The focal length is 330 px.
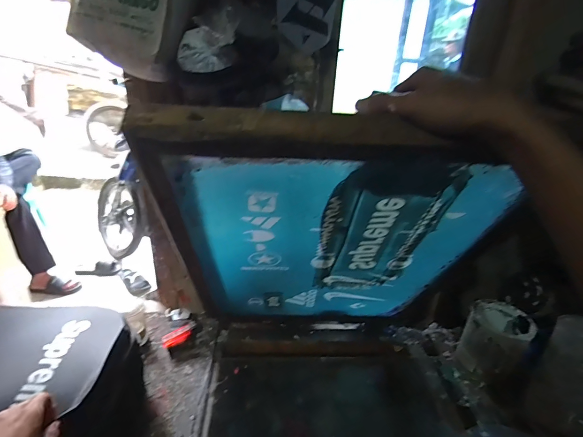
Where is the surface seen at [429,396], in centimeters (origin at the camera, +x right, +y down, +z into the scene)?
(26.4, 34.1, 64.3)

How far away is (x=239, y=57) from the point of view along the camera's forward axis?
1.669 feet

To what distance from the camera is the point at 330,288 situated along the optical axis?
1.938ft

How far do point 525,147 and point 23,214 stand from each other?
1.967m

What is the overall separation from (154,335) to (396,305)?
0.526 metres

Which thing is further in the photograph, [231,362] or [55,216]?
[55,216]

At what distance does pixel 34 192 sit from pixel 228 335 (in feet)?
7.653

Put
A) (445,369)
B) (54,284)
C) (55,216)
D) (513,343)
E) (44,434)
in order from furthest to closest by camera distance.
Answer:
(55,216) → (54,284) → (445,369) → (513,343) → (44,434)

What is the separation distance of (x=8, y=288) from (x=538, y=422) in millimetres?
1960

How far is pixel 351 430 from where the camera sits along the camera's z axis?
94.8cm

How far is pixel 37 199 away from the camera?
7.690 ft

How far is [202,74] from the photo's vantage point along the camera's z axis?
19.92 inches

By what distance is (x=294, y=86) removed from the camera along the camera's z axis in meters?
0.668

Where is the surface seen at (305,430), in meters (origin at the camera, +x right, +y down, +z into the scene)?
(0.041, 0.623, 0.983)

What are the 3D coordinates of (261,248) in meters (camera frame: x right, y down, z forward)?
(-0.042, 0.042, 0.470)

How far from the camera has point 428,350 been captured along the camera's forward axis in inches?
28.98

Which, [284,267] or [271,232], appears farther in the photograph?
[284,267]

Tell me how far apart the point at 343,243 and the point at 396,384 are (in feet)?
1.284

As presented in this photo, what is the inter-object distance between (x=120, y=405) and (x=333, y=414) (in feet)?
2.155

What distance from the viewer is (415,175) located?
1.129 ft

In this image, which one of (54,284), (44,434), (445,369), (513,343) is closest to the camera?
(44,434)

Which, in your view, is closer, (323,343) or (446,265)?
(446,265)

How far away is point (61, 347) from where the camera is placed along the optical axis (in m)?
0.513
